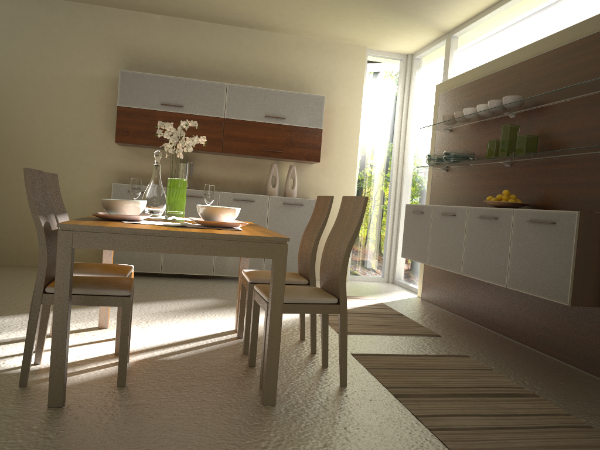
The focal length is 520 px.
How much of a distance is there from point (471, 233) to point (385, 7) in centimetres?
256

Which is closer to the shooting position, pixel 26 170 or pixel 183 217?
pixel 26 170

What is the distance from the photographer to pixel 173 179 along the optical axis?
118 inches

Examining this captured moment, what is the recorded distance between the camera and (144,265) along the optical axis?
19.0ft

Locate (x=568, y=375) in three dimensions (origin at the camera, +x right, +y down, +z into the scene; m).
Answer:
(1.71, 0.95, 3.30)

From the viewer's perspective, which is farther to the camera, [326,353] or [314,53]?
[314,53]

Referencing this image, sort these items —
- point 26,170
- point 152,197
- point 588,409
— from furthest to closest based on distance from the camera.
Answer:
point 152,197 > point 588,409 > point 26,170

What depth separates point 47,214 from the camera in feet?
8.49

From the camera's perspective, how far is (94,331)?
3.44 metres

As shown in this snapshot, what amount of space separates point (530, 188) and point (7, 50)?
5.50 metres

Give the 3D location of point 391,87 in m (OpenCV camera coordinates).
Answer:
(1.20, -1.80, 6.78)

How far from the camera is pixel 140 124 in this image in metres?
5.70

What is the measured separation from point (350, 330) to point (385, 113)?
11.9ft

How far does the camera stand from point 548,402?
275 centimetres

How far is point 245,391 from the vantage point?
2582mm

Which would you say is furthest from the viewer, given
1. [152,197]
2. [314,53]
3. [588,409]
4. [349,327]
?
[314,53]

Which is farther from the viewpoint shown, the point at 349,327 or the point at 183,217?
the point at 349,327

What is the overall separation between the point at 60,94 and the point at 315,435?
5146mm

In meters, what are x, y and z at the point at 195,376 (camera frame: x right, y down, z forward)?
(-0.55, 0.80, 2.74)

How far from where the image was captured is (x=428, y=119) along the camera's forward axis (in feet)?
20.4

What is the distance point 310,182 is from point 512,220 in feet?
10.4

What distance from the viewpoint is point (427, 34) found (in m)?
5.94

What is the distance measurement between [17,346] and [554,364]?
11.2ft
